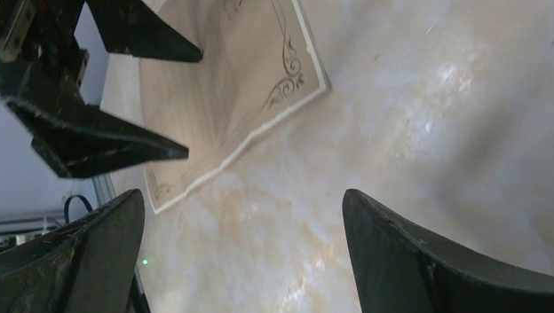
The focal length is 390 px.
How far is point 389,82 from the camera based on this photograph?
0.17m

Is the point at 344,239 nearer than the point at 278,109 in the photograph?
Yes

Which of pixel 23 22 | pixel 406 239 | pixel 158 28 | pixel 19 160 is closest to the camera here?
pixel 406 239

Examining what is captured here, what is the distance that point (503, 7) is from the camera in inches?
5.30

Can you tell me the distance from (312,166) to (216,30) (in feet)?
0.47

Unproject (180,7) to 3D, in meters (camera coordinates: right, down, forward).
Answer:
(-0.087, -0.135, 0.338)

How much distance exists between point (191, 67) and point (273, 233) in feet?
0.55

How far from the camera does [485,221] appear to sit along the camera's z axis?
14.3 cm

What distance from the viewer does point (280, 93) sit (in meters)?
0.23

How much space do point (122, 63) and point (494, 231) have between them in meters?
0.46

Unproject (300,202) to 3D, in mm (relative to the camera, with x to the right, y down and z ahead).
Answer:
(13, 26, 221)

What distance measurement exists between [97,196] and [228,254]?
1.262ft

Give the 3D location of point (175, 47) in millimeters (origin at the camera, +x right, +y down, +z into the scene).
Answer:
(-80, -86, 295)

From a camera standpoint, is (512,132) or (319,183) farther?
(319,183)

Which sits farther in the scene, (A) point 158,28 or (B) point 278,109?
(A) point 158,28

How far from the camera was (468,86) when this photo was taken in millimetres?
145

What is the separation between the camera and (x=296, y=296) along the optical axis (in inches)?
8.94

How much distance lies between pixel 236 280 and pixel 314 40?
17.4 centimetres

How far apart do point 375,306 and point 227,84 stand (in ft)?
0.66

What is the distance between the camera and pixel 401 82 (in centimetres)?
16.7

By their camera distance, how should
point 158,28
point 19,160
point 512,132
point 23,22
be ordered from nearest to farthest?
point 512,132 < point 23,22 < point 158,28 < point 19,160

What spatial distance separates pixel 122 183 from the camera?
0.49m

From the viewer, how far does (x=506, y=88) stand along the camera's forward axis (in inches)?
5.33
